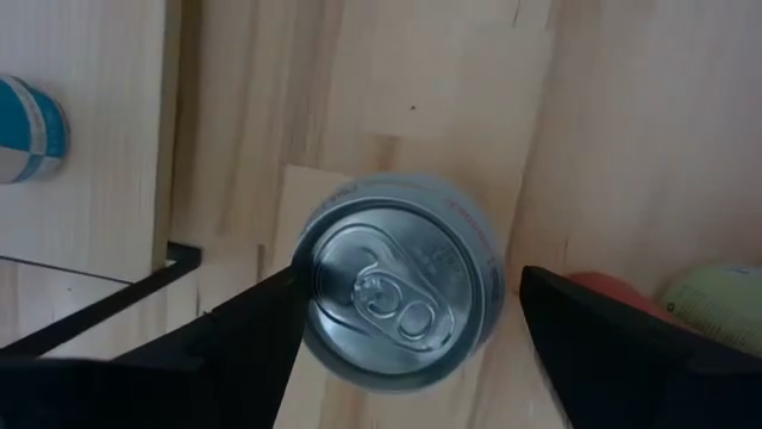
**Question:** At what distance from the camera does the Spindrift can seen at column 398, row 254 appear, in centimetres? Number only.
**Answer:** 10.3

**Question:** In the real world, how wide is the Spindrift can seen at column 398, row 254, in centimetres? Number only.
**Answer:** 5.3

